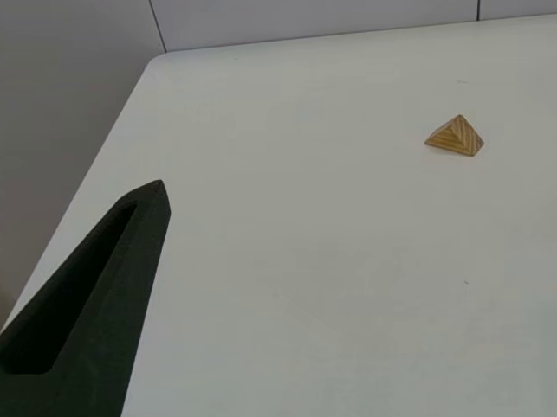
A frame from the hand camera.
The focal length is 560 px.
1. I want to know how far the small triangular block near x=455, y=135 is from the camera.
approximately 47.6 cm
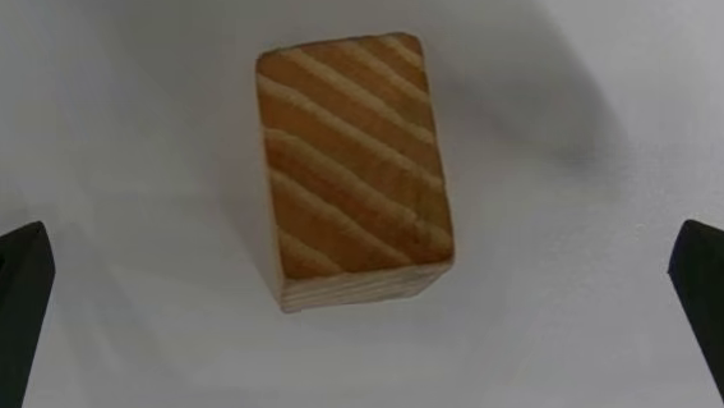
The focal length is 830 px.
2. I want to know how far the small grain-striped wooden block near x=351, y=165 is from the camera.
approximately 12.0 cm
